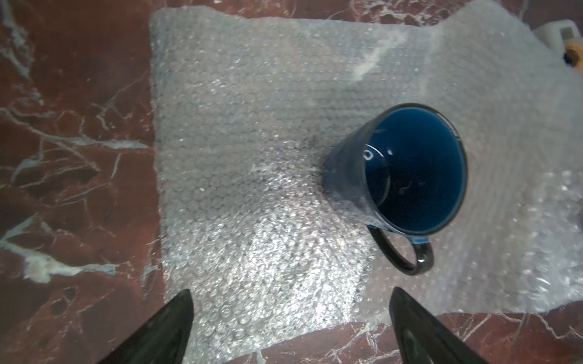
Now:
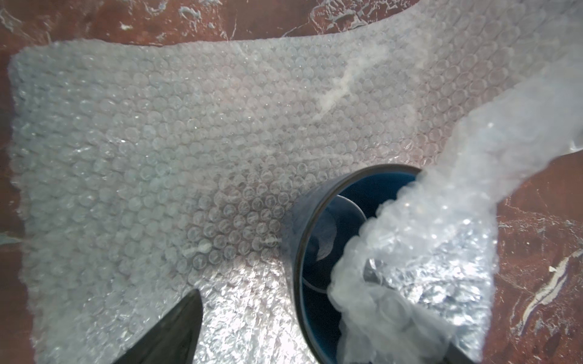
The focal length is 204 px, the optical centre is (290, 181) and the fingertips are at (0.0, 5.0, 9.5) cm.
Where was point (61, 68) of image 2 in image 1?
[187, 25]
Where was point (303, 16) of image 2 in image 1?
[345, 3]
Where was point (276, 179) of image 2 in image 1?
[323, 127]
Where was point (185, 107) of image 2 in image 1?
[263, 65]
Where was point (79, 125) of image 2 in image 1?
[196, 67]
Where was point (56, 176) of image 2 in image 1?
[179, 102]
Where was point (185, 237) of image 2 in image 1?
[259, 158]
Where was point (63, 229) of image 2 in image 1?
[180, 139]
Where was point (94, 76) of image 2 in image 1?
[208, 34]
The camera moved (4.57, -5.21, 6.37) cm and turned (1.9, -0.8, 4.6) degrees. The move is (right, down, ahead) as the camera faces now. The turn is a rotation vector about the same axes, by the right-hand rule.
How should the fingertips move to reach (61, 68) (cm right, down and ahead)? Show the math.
In image 1: (187, 25)
Lens distortion: small
Without the rotation = (187, 25) rotated by (-1.9, 0.8, -4.6) degrees = (181, 45)
Parallax in x = 181 − 61 = 120 px
Pixels from centre = 181 − 290 = -109 px
Depth = (focal length × move right − pixels from centre × move ahead) ÷ parallax = (204 × 4.57 − (-109) × 6.37) ÷ 120 = (932.28 − (-694.33)) ÷ 120 = 1626.61 ÷ 120 = 13.6 cm
Right of the camera ≈ -15.3 cm
Down from the camera ≈ -7.1 cm
Offset = (right, down, depth) − fingertips = (-15.3, -7.1, 13.6) − (0.0, 5.0, 9.5) = (-15.3, -12.1, 4.1) cm
Between the fingers? no
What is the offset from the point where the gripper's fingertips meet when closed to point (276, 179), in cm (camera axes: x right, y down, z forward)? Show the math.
In image 1: (323, 127)
Lens distortion: small
Without the rotation = (323, 127) rotated by (-1.9, 0.8, -4.6) degrees = (321, 132)
Parallax in y = 132 − 179 = -47 px
Pixels from centre = 132 − 181 = -49 px
Depth = (focal length × move down − pixels from centre × move ahead) ÷ parallax = (204 × (-5.21) − (-49) × 6.37) ÷ (-47) = (-1062.84 − (-312.13)) ÷ (-47) = -750.71 ÷ (-47) = 16.0 cm
Right of the camera = (x − centre x) × depth ÷ focal length = (276 − 290) × 16.0 ÷ 204 = -1.1 cm
Down from the camera = (y − centre y) × depth ÷ focal length = (179 − 181) × 16.0 ÷ 204 = -0.2 cm
Offset = (right, down, depth) − fingertips = (-1.1, -0.2, 16.0) − (0.0, 5.0, 9.5) = (-1.1, -5.2, 6.5) cm
Between the fingers? no
